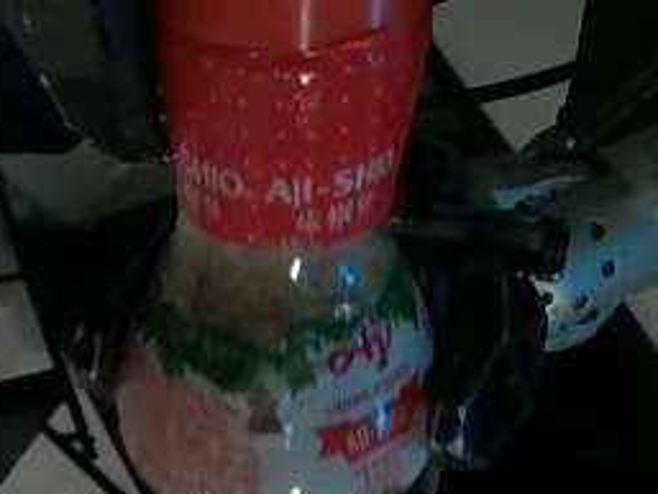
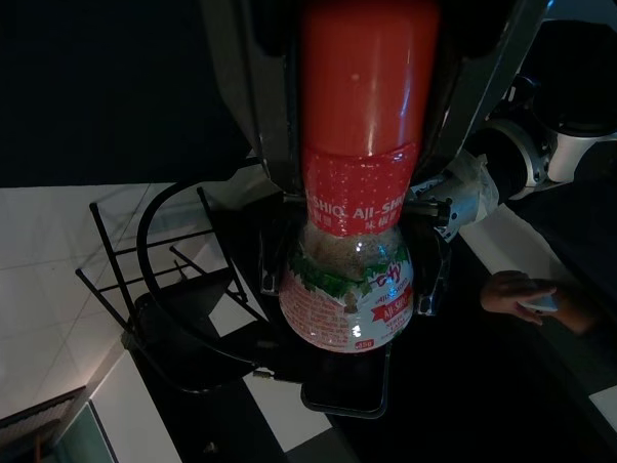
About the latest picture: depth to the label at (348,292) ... 10.4 cm
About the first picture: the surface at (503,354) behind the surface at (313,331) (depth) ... 5.6 cm
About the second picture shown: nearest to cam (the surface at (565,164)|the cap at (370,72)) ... the cap at (370,72)
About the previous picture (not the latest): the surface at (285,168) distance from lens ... 9.6 cm
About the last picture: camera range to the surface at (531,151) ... 30.6 cm
